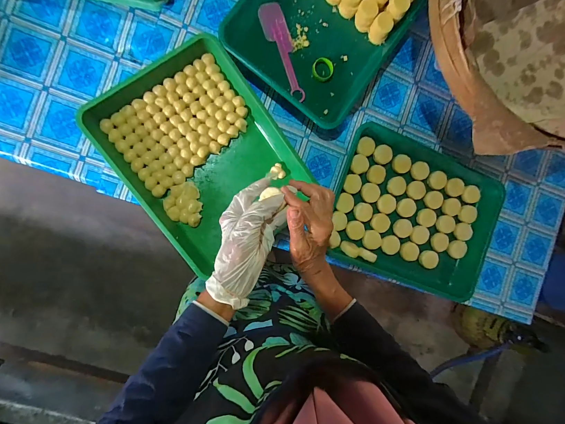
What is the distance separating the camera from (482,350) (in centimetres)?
129.6

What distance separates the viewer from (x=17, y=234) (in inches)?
43.40

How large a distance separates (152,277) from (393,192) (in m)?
1.158

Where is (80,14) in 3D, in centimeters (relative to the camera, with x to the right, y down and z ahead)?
(-37.8, -37.1, 50.1)

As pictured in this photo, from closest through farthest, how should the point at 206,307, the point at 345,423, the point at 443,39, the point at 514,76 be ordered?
the point at 345,423 < the point at 206,307 < the point at 443,39 < the point at 514,76

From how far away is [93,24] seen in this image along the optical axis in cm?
50.4

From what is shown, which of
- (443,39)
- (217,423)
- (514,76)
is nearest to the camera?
(217,423)

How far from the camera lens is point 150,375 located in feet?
0.965

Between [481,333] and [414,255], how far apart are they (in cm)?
104.7

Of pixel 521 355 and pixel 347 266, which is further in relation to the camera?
pixel 521 355

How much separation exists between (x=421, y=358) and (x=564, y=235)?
0.947 metres

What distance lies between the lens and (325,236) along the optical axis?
386mm

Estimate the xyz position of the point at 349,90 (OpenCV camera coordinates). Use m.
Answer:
(0.138, -0.249, 0.548)

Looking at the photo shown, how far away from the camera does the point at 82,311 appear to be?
117.4 cm

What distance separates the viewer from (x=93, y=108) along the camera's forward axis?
0.440m

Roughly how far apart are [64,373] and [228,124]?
1.023 metres

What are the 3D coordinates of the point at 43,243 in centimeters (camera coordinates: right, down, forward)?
(-101.6, 13.3, 113.6)

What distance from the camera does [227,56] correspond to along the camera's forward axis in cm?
46.6

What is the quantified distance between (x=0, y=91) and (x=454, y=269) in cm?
95.0

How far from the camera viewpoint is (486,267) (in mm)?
622

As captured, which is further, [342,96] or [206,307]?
[342,96]

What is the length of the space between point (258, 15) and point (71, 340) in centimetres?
145.0

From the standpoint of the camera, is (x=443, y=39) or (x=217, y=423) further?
(x=443, y=39)
